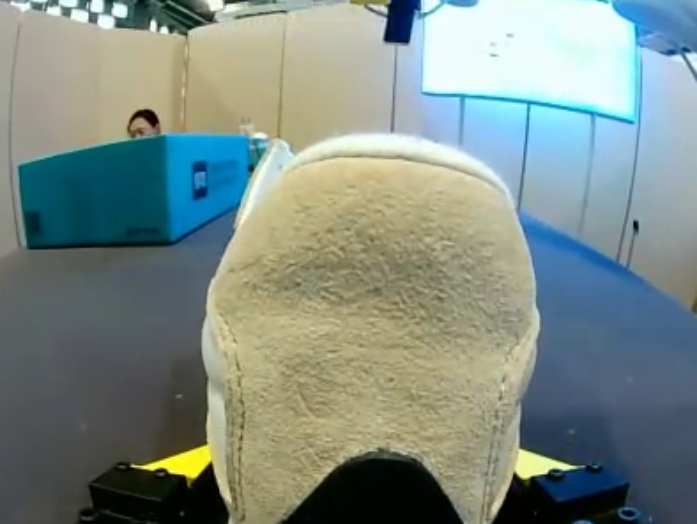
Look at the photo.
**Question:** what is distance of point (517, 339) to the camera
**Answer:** about 7.8 cm

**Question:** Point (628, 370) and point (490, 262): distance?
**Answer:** about 21.6 cm

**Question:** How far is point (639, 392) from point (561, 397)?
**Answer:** about 6.6 cm

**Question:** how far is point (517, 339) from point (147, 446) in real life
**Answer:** about 15.4 cm

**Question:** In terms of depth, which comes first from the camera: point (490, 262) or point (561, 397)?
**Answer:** point (490, 262)

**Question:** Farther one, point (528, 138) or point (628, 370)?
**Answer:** point (528, 138)

